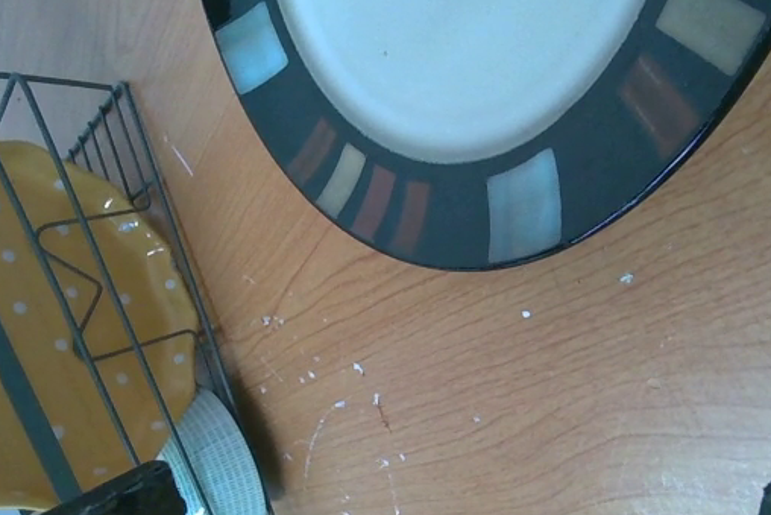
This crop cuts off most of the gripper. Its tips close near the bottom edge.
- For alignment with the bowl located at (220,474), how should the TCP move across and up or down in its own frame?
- 15.0cm to the left; 19.1cm down
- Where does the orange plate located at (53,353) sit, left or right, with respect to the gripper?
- left
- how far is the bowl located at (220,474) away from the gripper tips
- 30.9cm
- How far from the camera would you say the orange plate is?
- 31.4cm
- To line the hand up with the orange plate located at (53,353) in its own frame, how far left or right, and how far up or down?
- 22.2cm to the left; 10.3cm down
